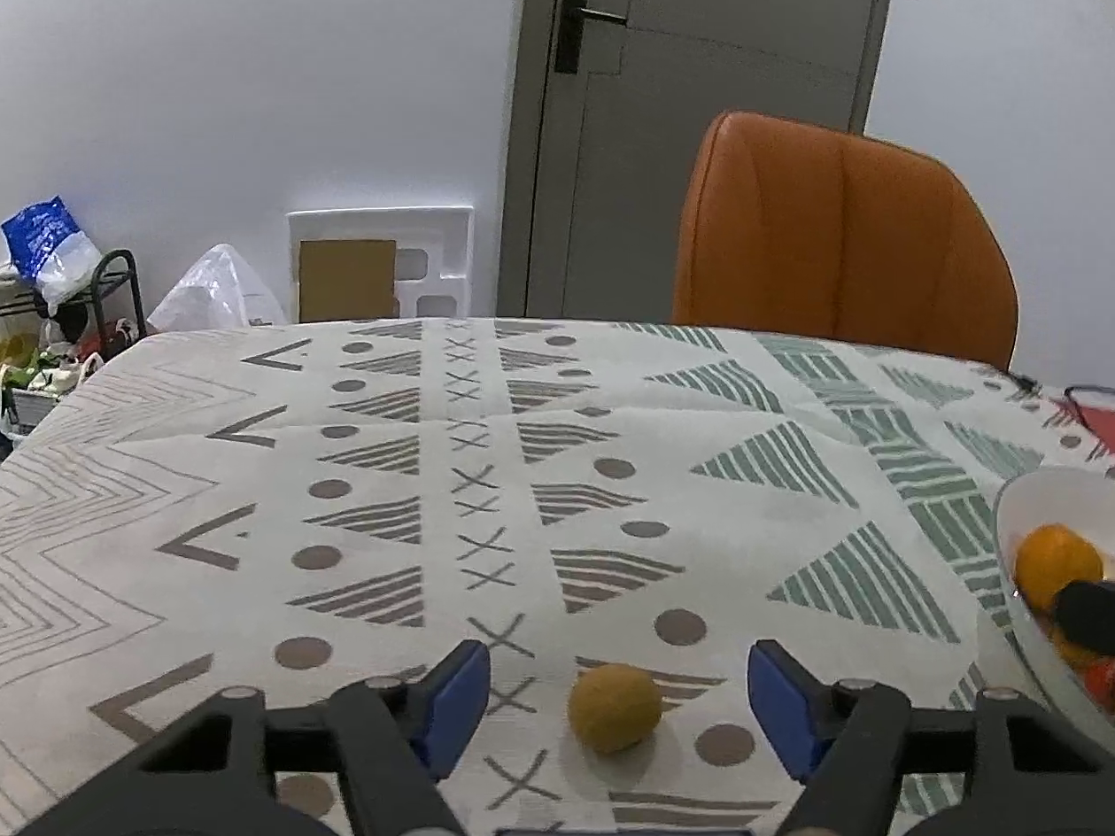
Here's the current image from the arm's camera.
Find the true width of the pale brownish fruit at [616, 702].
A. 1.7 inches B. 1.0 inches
B
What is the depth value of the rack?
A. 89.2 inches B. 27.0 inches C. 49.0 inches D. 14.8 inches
C
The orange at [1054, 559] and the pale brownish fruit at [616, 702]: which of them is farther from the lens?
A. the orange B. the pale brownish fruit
A
